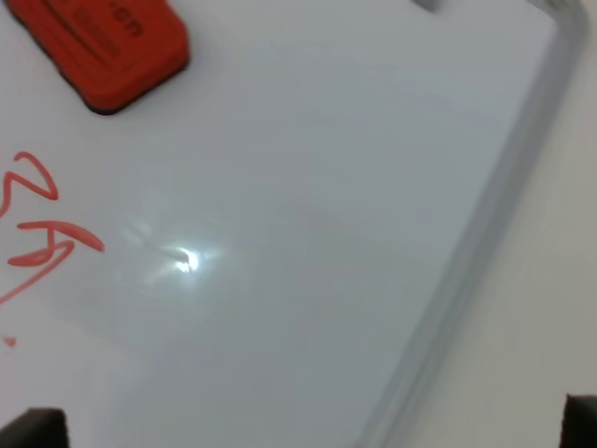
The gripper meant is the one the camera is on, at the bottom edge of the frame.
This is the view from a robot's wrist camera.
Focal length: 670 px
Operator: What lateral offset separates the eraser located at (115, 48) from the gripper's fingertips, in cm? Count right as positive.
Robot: -7.9
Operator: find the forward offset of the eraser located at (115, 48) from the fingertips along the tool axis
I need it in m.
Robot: 0.231
